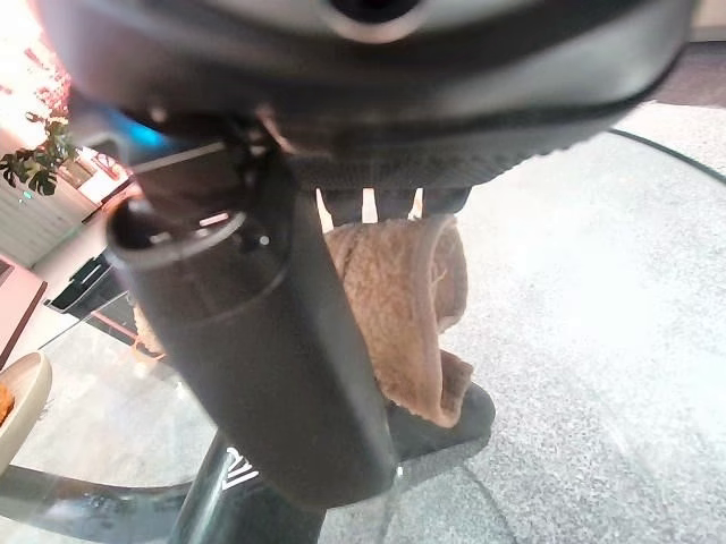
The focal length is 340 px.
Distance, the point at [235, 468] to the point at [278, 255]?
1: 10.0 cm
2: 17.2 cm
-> 2
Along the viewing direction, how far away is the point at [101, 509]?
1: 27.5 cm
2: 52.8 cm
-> 1
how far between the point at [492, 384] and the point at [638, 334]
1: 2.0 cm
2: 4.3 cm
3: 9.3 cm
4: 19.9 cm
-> 4
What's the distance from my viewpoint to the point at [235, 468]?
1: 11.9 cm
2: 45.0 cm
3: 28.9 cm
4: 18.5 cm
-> 4
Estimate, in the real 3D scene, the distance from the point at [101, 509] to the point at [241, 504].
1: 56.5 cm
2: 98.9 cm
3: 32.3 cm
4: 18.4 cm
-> 4
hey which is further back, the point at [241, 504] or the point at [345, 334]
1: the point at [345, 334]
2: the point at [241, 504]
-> 2
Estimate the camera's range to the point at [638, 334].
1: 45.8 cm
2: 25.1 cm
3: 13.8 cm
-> 1
